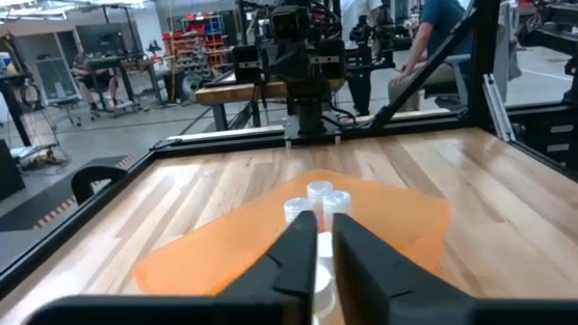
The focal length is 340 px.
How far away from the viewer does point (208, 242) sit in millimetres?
358

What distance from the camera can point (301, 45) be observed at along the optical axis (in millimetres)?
556

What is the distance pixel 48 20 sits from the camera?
181.75 inches

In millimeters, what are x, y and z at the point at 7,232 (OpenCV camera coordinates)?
(-1986, 493, 2383)

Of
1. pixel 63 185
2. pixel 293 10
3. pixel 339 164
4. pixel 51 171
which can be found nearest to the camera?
pixel 293 10

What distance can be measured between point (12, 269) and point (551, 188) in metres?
0.736

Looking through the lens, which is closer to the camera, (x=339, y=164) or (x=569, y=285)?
(x=569, y=285)

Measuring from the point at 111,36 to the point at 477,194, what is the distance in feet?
18.073

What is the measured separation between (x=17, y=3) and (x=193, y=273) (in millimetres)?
5618

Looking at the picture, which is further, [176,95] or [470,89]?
[176,95]

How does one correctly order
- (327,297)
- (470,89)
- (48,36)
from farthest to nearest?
(48,36) > (470,89) > (327,297)

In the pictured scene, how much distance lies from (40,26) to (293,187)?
5.580 metres

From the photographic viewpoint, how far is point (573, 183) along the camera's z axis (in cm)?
47.4

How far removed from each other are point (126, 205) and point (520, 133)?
0.869 meters

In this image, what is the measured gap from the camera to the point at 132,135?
3911mm

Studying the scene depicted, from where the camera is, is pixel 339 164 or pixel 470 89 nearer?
pixel 339 164

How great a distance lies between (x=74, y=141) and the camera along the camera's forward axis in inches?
158.44

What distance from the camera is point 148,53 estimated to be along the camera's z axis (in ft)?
16.275

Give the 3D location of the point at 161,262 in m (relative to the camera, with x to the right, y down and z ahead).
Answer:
(-0.122, 0.096, 0.322)

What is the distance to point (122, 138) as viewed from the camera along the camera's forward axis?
3.819 meters

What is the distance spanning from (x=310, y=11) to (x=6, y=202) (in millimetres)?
3470

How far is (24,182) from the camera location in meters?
3.384

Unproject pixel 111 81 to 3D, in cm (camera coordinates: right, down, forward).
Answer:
(-256.0, -116.9, 492.4)
